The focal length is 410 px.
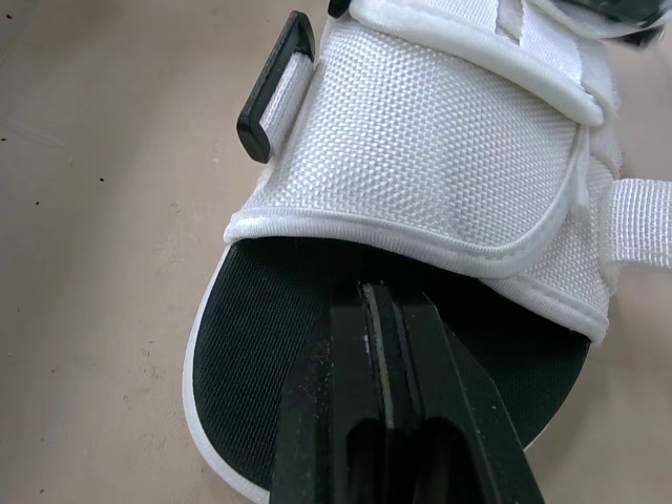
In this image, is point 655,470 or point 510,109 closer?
point 510,109

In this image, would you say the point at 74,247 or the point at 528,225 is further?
the point at 74,247

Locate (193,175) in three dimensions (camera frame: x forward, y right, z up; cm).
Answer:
(14.9, -5.2, 2.8)

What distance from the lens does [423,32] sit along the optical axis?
0.298 ft

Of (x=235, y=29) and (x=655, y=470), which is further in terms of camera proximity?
(x=235, y=29)

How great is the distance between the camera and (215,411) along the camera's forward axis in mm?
89

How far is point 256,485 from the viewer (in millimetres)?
88

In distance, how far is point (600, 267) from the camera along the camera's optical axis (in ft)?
0.351

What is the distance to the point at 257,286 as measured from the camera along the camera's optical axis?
3.80 inches

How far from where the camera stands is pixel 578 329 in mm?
102

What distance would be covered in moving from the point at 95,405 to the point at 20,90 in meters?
0.126

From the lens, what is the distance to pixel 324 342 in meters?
0.068

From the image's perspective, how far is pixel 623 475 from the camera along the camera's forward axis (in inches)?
4.85

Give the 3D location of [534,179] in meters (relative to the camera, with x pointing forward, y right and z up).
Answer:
(0.099, 0.048, 0.018)

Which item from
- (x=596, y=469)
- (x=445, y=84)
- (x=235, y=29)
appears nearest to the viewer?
(x=445, y=84)

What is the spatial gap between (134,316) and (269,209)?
6.0 cm

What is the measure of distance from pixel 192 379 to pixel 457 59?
9.4 centimetres

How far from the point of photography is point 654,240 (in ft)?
0.338

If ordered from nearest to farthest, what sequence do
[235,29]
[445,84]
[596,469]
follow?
[445,84]
[596,469]
[235,29]

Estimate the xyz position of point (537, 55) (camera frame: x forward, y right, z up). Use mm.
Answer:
(100, 49, 49)

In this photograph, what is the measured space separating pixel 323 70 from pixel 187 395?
8.2 cm

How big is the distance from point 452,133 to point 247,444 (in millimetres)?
81

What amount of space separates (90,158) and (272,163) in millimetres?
89
